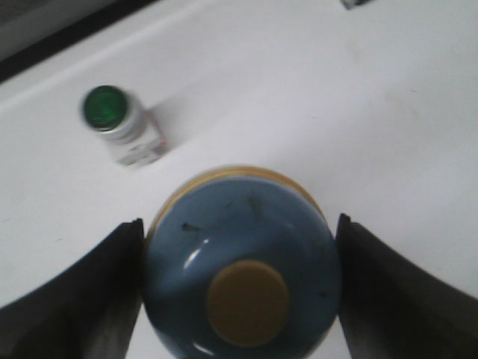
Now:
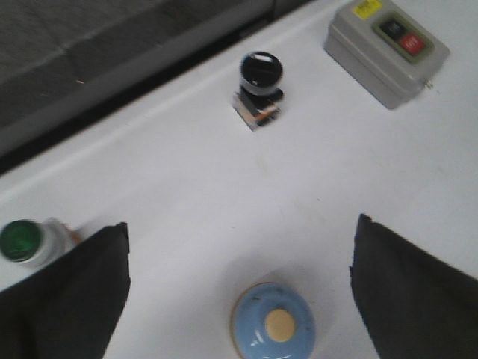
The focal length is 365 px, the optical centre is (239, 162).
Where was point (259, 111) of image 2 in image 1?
out of view
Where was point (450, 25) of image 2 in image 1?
out of view
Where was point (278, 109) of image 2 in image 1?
out of view
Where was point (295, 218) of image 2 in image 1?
[384, 111]
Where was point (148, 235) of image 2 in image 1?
[224, 120]
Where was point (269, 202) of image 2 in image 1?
[356, 91]
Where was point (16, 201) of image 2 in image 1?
[84, 76]
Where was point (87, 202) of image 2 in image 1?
[158, 81]
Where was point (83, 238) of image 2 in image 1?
[158, 119]
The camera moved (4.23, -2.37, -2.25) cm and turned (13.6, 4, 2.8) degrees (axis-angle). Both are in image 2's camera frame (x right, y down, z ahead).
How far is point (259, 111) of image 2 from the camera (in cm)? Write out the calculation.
Match in image 1: out of view, so can't triangulate
Depth by eye ≈ 30.8 cm
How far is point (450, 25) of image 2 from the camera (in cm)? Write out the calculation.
Match in image 1: out of view, so can't triangulate
Depth by eye ≈ 42.3 cm
